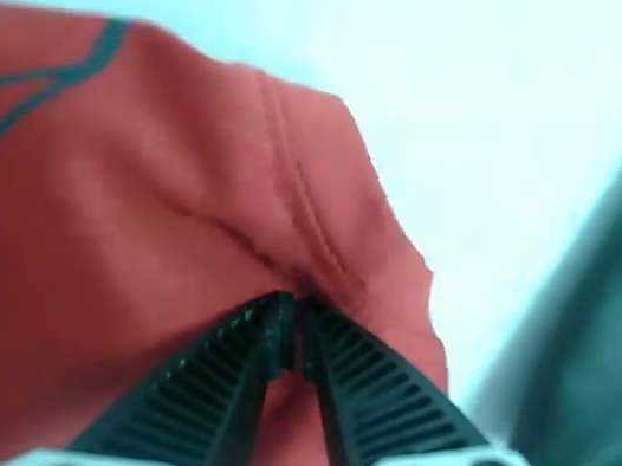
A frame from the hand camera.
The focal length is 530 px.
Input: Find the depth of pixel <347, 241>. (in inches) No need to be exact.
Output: approx. 5 inches
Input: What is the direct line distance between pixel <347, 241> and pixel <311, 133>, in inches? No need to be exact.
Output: approx. 1 inch
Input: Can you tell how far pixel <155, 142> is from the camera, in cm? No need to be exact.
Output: approx. 12 centimetres
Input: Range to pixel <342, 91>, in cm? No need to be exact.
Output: approx. 13 centimetres
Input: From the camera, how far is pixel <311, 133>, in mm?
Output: approx. 125 millimetres
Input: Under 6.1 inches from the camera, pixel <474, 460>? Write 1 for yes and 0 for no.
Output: 1
